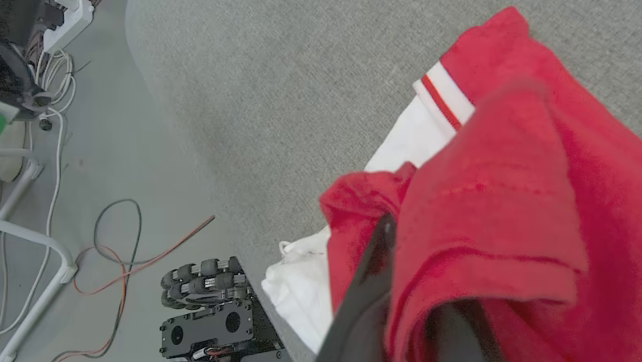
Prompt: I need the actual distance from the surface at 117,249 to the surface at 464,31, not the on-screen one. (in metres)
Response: 1.085 metres

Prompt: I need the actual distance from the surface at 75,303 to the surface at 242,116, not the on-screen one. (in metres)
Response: 1.088 metres

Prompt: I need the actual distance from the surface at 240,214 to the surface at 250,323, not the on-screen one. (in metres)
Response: 0.250 metres

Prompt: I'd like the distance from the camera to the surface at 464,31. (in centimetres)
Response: 18.3 centimetres

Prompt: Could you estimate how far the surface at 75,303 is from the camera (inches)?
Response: 44.8 inches

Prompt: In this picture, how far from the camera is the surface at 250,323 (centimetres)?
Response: 47.8 centimetres

